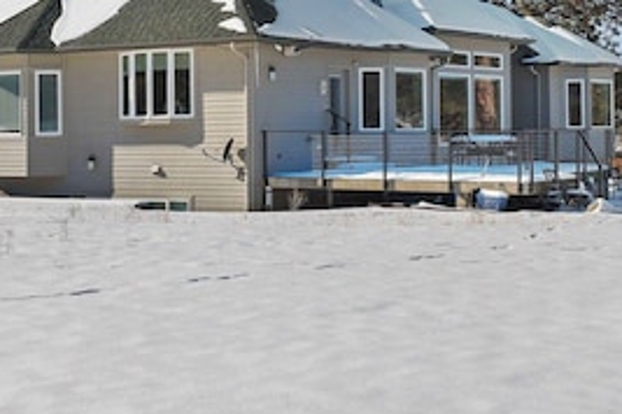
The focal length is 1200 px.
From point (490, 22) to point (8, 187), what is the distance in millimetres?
11479

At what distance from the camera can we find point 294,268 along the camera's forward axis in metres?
11.5

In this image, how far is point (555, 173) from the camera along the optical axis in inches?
790

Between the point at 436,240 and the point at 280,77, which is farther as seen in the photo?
the point at 280,77

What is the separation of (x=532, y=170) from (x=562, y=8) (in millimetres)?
15368

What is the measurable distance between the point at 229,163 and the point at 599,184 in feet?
25.2

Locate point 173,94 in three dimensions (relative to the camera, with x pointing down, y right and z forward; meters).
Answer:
(-2.07, -2.51, 21.90)

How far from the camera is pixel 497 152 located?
21.9 metres

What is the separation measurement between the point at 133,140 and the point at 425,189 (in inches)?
223

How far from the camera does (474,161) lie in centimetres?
2247

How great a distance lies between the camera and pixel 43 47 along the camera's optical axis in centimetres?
2290

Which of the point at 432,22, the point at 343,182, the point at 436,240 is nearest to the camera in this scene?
the point at 436,240

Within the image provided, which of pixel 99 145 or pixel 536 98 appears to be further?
pixel 536 98

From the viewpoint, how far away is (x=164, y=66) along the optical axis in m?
21.9

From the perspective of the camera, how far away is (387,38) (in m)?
23.5

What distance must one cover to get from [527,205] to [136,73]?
24.8ft

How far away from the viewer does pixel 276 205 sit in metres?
21.7

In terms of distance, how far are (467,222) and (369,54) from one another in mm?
7304

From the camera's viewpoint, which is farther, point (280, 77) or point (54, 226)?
point (280, 77)

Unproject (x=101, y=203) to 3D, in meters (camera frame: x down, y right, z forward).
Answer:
(-0.07, -3.58, 20.70)

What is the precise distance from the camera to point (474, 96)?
2646cm

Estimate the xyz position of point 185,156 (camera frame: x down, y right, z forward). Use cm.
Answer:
(-92, -229, 2191)

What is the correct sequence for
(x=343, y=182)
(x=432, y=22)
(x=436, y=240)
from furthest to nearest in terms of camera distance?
1. (x=432, y=22)
2. (x=343, y=182)
3. (x=436, y=240)
